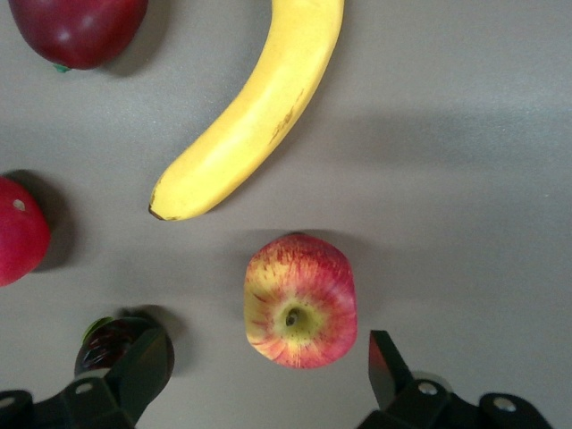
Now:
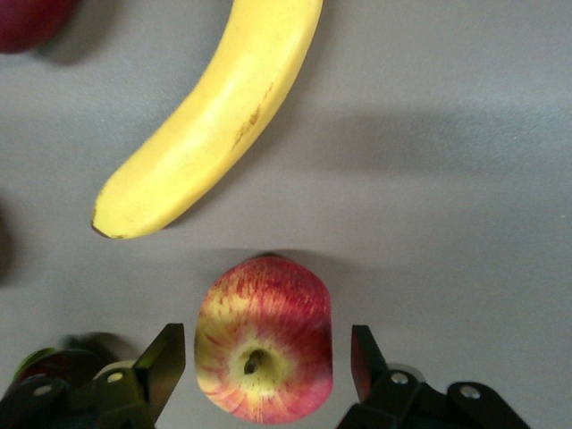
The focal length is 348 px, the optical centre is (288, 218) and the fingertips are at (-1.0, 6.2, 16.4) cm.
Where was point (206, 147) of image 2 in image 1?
[249, 142]
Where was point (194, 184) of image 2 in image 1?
[238, 172]
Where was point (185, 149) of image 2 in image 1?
[231, 144]
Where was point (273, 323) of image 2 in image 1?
[309, 283]
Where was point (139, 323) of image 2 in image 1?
[184, 296]
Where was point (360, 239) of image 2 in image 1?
[374, 219]
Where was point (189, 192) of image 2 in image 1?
[233, 179]
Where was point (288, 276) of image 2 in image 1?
[317, 248]
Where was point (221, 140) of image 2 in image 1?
[261, 136]
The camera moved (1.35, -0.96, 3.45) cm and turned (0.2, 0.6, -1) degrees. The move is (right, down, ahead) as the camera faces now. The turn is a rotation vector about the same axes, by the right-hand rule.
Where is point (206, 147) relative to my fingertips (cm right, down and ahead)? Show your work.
Match in image 1: (249, 142)
Lens distortion: small
Corrected for the turn = (249, 142) rotated by (-0.2, -0.6, 1) degrees = (247, 142)
Disparity in x = 247 − 206 = 41 px
Pixels from centre = 247 − 288 = -41 px
Depth = (focal length × move right − pixels from centre × move ahead) ÷ disparity = (348 × 1.35 − (-41) × 3.45) ÷ 41 = (469.8 − (-141.45)) ÷ 41 = 611.25 ÷ 41 = 14.9 cm
Right of the camera = (x − centre x) × depth ÷ focal length = (206 − 288) × 14.9 ÷ 348 = -3.5 cm
Down from the camera = (y − centre y) × depth ÷ focal length = (147 − 218) × 14.9 ÷ 348 = -3.0 cm
From the fingertips = (right, down, depth) − fingertips = (-3.5, -3.0, 14.9) − (-1.0, 6.2, 16.4) = (-2.5, -9.2, -1.5) cm
Between the fingers? no
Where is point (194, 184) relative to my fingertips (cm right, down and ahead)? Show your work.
Match in image 1: (238, 172)
Lens distortion: small
Corrected for the turn = (238, 172) rotated by (-0.2, -0.6, 1) degrees = (235, 172)
Disparity in x = 235 − 194 = 41 px
Pixels from centre = 235 − 288 = -53 px
Depth = (focal length × move right − pixels from centre × move ahead) ÷ disparity = (348 × 1.35 − (-53) × 3.45) ÷ 41 = (469.8 − (-182.85)) ÷ 41 = 652.65 ÷ 41 = 15.9 cm
Right of the camera = (x − centre x) × depth ÷ focal length = (194 − 288) × 15.9 ÷ 348 = -4.3 cm
Down from the camera = (y − centre y) × depth ÷ focal length = (184 − 218) × 15.9 ÷ 348 = -1.6 cm
From the fingertips = (right, down, depth) − fingertips = (-4.3, -1.6, 15.9) − (-1.0, 6.2, 16.4) = (-3.3, -7.8, -0.5) cm
Between the fingers? no
